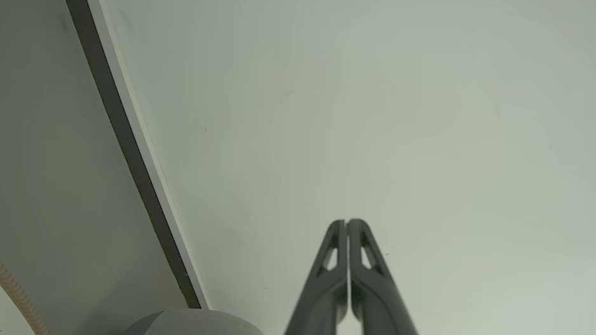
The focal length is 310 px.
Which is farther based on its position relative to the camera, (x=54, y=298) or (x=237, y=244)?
(x=237, y=244)

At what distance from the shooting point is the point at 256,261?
0.863 meters

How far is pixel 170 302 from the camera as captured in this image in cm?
90.2

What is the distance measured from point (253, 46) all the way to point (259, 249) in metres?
0.501

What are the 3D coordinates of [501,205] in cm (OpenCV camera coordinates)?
(48.1, 8.7, 66.8)

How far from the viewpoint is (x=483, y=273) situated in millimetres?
770

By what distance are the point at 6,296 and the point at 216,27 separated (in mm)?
495

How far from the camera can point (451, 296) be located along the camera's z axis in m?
0.824

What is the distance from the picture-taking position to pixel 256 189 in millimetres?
749

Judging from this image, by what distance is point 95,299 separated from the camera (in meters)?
0.653

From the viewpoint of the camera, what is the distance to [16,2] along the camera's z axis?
21.03 inches

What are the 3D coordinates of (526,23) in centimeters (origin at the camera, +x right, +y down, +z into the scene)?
(39.2, -25.2, 50.5)

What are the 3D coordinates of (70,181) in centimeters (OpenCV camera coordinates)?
(-42.1, 2.8, 62.2)

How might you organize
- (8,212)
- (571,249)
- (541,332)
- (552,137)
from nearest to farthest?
(8,212) → (552,137) → (571,249) → (541,332)

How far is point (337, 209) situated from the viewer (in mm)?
737

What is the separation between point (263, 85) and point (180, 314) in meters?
0.513

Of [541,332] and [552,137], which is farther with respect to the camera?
[541,332]

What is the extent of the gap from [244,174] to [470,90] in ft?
1.663

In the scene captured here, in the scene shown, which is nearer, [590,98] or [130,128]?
[590,98]

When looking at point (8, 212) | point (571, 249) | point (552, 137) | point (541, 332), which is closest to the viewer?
point (8, 212)

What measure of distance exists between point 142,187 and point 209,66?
352 mm

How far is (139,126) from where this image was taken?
71.1 cm

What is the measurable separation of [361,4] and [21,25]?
0.542 meters
